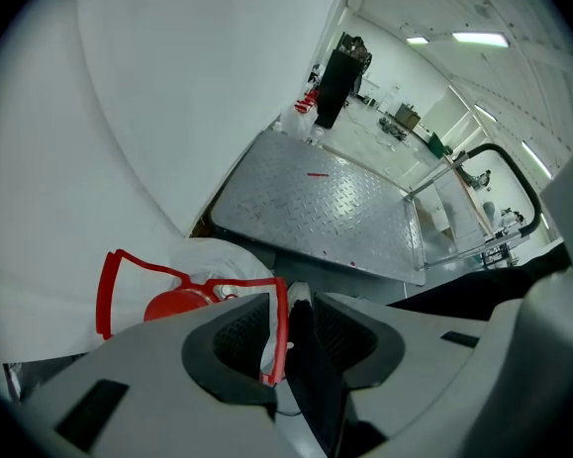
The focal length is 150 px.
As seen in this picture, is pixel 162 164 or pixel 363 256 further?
pixel 363 256

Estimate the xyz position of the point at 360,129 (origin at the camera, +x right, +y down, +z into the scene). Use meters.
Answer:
(1.447, -1.960, 2.394)

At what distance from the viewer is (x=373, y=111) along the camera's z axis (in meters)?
3.647

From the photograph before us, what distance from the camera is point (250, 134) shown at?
67.1 centimetres

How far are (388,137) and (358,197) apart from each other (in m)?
3.537

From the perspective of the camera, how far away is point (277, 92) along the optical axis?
2.378 feet

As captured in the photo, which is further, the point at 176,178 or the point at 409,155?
the point at 409,155

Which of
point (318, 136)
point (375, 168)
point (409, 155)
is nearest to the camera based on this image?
point (318, 136)

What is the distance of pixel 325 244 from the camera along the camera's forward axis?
55.7 centimetres

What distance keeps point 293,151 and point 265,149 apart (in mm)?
146

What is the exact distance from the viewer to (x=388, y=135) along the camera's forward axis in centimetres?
283.6

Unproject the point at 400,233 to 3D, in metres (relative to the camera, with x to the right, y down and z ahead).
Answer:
(0.615, 0.031, 0.690)

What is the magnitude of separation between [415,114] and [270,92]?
21.264ft

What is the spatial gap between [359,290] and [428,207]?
2348 mm

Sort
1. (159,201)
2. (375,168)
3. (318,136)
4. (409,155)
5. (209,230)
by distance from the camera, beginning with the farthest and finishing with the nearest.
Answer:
1. (409,155)
2. (375,168)
3. (318,136)
4. (209,230)
5. (159,201)

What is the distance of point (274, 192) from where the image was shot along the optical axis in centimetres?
59.2

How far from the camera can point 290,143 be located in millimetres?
750

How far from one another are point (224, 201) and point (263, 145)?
0.377 meters

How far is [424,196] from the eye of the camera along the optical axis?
195.4 cm

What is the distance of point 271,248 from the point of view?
0.618 metres

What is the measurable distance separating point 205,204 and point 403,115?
6.974 metres

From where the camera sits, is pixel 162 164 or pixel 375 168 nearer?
pixel 162 164

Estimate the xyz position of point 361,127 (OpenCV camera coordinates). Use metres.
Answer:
(1.515, -2.067, 2.456)
